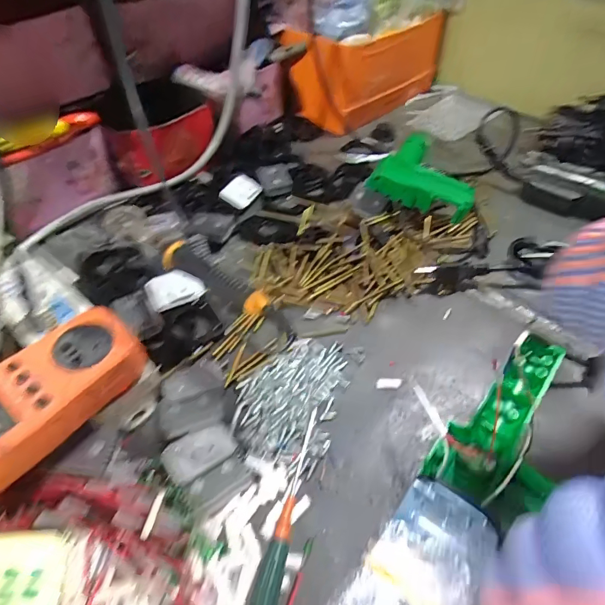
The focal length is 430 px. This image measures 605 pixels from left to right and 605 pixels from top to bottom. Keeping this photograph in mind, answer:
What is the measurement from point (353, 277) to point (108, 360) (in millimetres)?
241

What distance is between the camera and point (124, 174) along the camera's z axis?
51.3 cm

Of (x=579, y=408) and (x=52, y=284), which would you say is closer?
(x=579, y=408)

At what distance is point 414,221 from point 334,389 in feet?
0.812

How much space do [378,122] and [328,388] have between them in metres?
0.466

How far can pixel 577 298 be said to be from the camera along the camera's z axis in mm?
214

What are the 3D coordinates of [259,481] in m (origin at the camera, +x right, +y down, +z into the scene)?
(-0.030, 0.126, 0.303)

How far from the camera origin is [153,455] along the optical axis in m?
0.315

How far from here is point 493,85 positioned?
2.826 feet

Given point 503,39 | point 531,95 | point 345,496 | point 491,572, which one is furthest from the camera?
point 531,95

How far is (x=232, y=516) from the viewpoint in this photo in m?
0.291

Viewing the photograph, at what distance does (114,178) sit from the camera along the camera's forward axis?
1.668ft

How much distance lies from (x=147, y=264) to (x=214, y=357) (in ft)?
0.422

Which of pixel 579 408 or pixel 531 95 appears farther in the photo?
pixel 531 95

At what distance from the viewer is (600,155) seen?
0.574 metres

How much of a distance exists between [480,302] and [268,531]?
0.285 meters

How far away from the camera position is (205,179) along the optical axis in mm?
575

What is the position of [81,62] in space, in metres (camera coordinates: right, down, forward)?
(-0.245, -0.267, 0.485)

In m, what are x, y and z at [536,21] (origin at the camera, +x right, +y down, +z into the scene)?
(0.382, -0.457, 0.696)

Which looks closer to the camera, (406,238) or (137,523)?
(137,523)

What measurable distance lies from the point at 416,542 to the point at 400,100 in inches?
26.68

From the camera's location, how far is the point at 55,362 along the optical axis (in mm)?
300

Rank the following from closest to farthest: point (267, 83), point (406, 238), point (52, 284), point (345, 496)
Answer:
point (345, 496) → point (52, 284) → point (406, 238) → point (267, 83)
